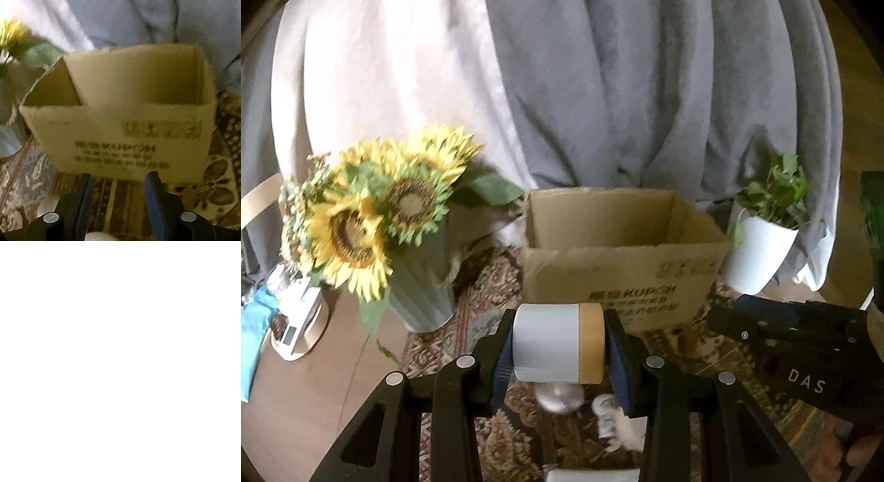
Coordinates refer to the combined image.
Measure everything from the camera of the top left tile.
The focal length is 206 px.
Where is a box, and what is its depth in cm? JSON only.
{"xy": [125, 129], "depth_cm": 22.0}
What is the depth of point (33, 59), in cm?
33.6
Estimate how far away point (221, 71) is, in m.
0.334
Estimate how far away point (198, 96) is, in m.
0.315
